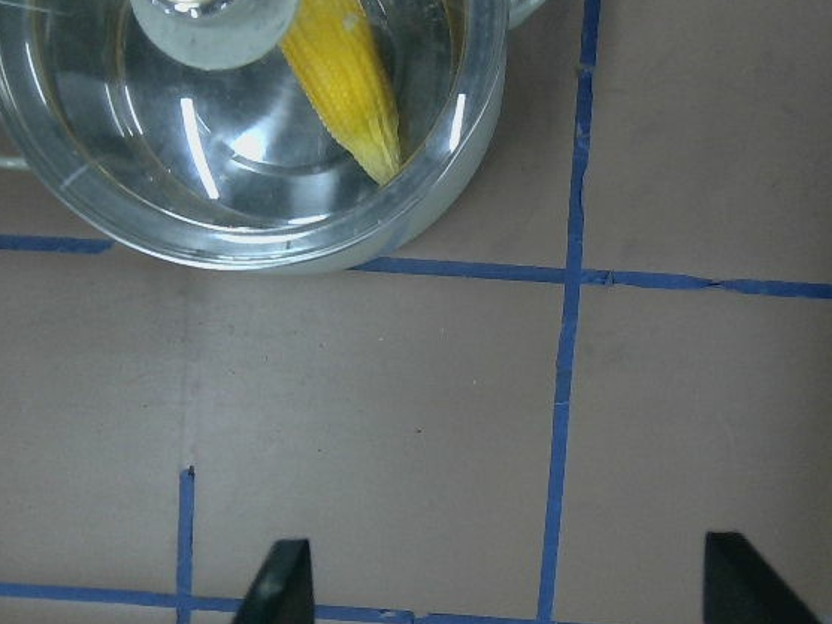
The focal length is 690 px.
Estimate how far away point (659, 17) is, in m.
0.432
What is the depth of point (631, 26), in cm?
43.3
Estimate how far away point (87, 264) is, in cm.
45.2
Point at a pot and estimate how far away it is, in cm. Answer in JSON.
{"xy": [205, 169], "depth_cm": 39.7}
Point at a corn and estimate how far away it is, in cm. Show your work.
Pixel: (327, 47)
Opposite edges: (301, 83), (376, 51)
Apparent span = sqrt((376 - 301)^2 + (83 - 51)^2) = 82 px
Real span: about 4.2 cm
Distance = focal length * real span / apparent span = 690 * 4.2 / 82 = 35.3 cm
